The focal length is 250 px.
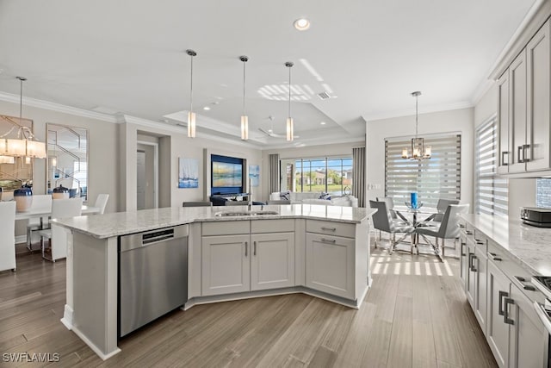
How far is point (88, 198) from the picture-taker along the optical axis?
5.18 m

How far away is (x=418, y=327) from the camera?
2016 mm

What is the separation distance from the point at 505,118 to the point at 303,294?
2.39 metres

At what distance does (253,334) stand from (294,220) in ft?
3.48

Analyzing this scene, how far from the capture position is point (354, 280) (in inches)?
88.9

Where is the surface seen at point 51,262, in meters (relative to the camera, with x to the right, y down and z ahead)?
(-3.16, 1.10, 3.53)

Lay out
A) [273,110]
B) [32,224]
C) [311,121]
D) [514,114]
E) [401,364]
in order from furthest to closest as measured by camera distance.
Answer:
[311,121]
[273,110]
[32,224]
[514,114]
[401,364]

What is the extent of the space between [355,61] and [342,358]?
3015 millimetres

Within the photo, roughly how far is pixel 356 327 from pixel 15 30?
4205 millimetres

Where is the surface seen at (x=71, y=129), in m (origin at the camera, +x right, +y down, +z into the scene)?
(-4.01, -1.06, 4.92)

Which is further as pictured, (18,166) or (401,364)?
(18,166)

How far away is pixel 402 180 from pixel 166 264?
4.81 m

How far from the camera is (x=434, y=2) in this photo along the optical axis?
205cm

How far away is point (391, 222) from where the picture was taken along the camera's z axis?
420 centimetres

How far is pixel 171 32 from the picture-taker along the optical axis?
2.49 meters

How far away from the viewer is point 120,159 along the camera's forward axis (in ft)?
18.4

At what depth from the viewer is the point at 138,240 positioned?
5.94ft

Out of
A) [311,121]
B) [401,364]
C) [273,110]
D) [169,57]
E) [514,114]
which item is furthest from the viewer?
[311,121]

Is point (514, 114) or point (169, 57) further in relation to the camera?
point (169, 57)

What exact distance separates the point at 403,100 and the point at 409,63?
1.44 m

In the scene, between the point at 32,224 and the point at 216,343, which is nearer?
the point at 216,343

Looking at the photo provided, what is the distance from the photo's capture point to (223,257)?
2.34 meters

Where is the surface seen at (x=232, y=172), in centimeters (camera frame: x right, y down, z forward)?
(-148, -38, 853)
